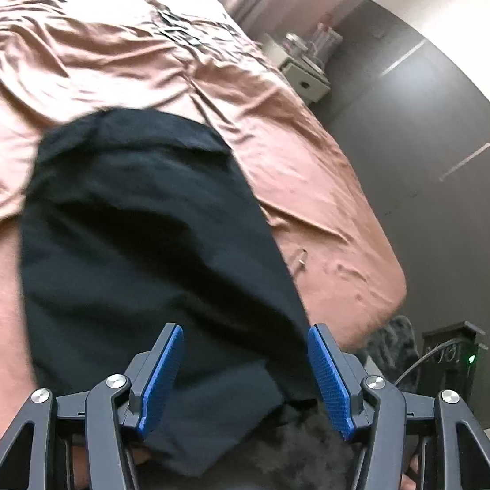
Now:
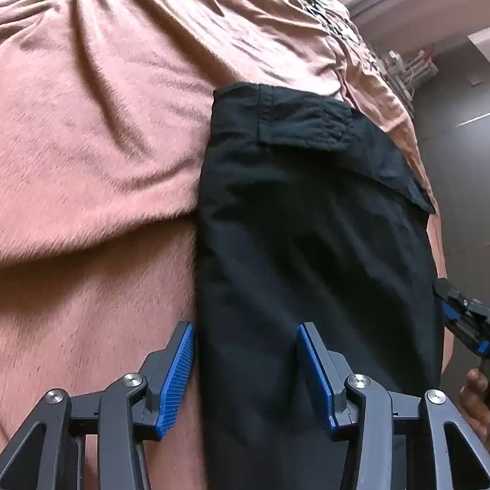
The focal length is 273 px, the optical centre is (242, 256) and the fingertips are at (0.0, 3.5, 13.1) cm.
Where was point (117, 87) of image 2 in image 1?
out of view
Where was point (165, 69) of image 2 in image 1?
[19, 138]
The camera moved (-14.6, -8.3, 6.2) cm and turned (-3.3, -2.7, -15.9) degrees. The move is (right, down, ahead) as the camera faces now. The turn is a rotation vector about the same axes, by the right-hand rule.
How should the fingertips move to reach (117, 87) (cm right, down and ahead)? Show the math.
Match in image 1: out of view, so can't triangulate
Depth by eye ~ 11.8 cm
Right of the camera ~ -7.0 cm
Down from the camera ~ -9.4 cm
From the fingertips = (right, down, depth) - fingertips = (-7.0, -9.4, 11.8) - (0.0, 3.5, 13.1) = (-7.0, -12.9, -1.3) cm
Would the fingertips close on that exact spot? no
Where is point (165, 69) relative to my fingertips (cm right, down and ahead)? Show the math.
Match in image 1: (19, 138)
Lens distortion: too large to triangulate
Depth by eye ~ 14.9 cm
Right of the camera ~ -5.3 cm
Down from the camera ~ -12.7 cm
From the fingertips = (right, down, depth) - fingertips = (-5.3, -12.7, 14.9) - (0.0, 3.5, 13.1) = (-5.3, -16.2, 1.8) cm
Would the fingertips close on that exact spot? no
